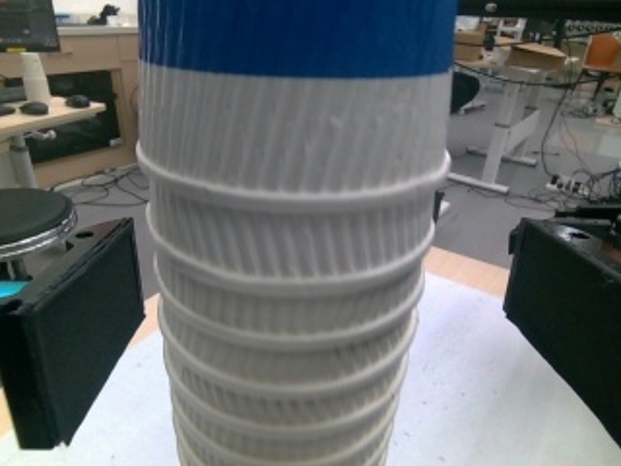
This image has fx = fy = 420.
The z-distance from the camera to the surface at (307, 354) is 0.10m.
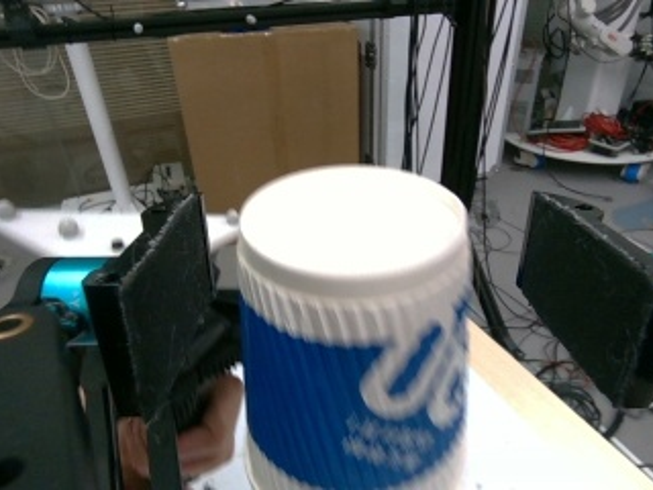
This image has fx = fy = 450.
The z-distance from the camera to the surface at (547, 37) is 2.75m.
